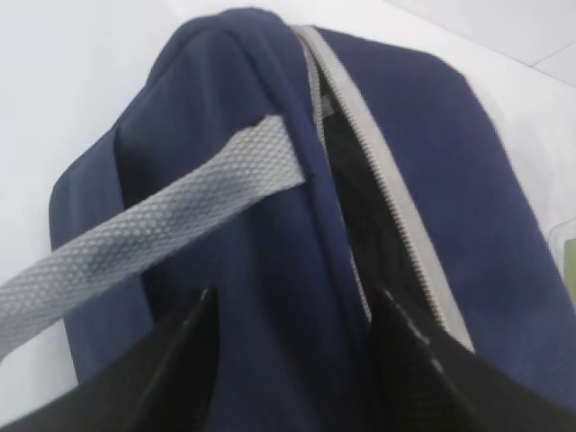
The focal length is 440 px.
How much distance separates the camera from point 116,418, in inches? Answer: Close to 2.5 in.
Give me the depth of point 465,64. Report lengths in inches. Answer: Its depth is about 24.2 in.
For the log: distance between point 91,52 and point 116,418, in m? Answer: Looks like 0.319 m.
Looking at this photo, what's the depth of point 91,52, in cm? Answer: 32.5 cm or so.
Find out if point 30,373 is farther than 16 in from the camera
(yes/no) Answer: No
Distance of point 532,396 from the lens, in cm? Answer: It's 7.0 cm away.
